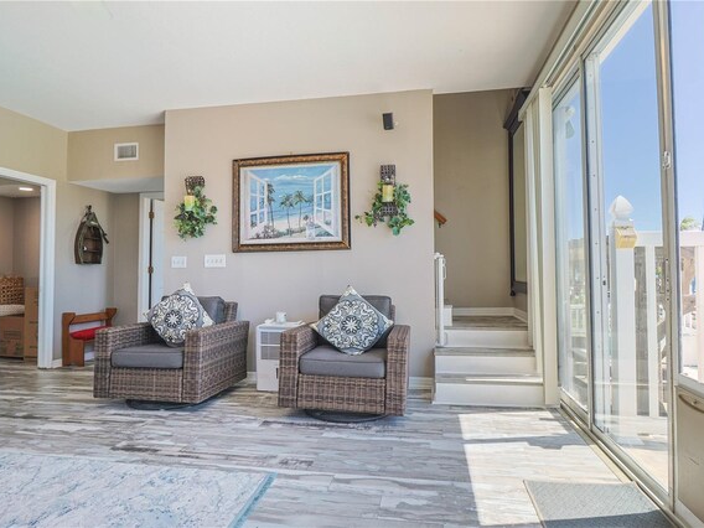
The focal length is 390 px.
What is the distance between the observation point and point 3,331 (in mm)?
5190

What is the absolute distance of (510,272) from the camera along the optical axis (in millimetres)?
4966

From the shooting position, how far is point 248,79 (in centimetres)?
357

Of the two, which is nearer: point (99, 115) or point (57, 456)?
point (57, 456)

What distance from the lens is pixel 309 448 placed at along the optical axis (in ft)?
7.93

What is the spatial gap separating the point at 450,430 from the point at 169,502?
69.1 inches

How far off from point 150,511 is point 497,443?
1979mm

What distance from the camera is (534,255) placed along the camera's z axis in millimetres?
3474

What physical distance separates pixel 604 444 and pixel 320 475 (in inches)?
68.4

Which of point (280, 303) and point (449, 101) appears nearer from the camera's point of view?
point (280, 303)

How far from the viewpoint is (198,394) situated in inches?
119

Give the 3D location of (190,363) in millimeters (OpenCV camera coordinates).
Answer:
(-1252, 773, 3019)

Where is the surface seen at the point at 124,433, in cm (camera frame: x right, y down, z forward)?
(-156, 116, 269)

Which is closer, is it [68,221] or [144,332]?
[144,332]

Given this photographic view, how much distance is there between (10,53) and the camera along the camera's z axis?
3.14 meters

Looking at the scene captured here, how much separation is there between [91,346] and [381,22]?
502 centimetres

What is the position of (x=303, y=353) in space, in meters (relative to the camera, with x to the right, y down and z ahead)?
(-0.37, 0.68, 2.92)

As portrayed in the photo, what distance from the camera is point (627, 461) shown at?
2.10 metres

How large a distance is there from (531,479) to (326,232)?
8.60ft

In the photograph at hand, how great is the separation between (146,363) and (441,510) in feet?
7.96

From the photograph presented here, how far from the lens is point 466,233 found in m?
5.09

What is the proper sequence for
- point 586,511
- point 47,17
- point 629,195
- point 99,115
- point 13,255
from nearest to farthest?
point 586,511, point 629,195, point 47,17, point 99,115, point 13,255

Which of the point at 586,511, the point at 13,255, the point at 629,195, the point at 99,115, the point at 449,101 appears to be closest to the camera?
the point at 586,511
